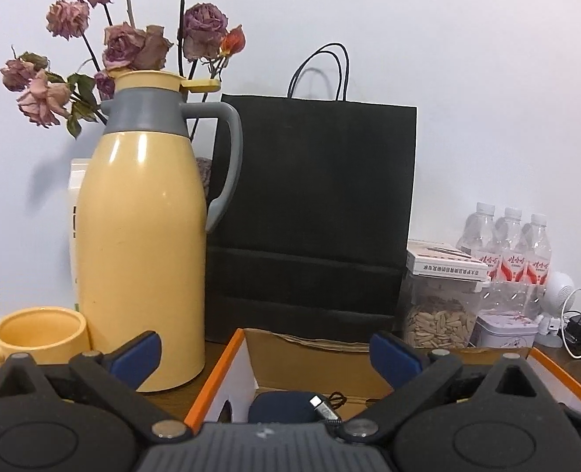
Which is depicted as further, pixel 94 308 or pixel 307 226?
pixel 307 226

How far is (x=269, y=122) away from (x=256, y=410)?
1.066ft

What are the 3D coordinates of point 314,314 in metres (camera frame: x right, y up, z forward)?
(0.031, -0.098, 0.402)

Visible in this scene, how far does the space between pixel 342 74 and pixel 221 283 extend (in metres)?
0.369

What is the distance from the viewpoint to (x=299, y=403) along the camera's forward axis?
0.247m

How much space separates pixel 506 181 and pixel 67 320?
660mm

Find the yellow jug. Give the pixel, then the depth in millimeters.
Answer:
[141,262], 260 millimeters

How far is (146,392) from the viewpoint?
10.72 inches

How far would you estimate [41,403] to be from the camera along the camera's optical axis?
5.0 centimetres

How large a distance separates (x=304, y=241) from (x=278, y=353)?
5.91 inches

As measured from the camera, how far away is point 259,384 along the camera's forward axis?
11.82 inches

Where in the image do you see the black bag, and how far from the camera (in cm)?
(314, 219), 39.7 cm

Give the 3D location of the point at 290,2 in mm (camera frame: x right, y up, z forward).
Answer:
(8, 401, 458)

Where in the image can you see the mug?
(35, 346)

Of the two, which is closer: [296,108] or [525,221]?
[296,108]

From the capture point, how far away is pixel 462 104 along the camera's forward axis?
467mm

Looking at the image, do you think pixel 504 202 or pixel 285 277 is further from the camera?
pixel 504 202

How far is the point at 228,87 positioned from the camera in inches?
19.11

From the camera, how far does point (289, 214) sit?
400 millimetres

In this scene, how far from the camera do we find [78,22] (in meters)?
0.311
